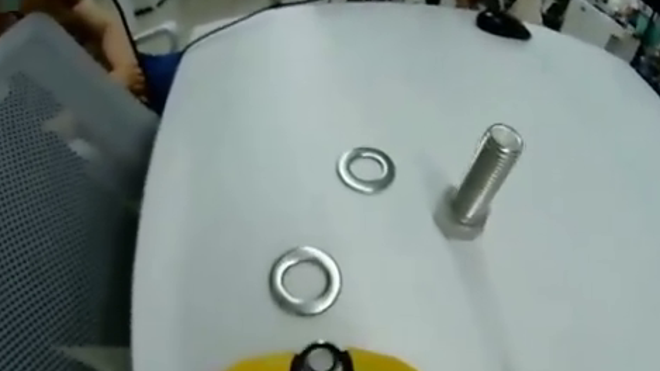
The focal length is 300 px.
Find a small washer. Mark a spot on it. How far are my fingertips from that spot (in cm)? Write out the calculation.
Where the fingertips would meet: pixel (319, 356), depth ≈ 12.5 cm
Small washer: pixel (360, 186), depth ≈ 17.7 cm
Forward = object depth - fingertip depth = 17.7 - 12.5 = 5.2 cm
Right of the fingertips ≈ 2.6 cm
Down from the fingertips ≈ -8.2 cm
Distance = √(forward² + right² + down²) = √(5.2² + 2.6² + (-8.2)²) = 10.1 cm
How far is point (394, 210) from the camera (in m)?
0.167
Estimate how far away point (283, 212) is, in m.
0.171
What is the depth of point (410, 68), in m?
0.252
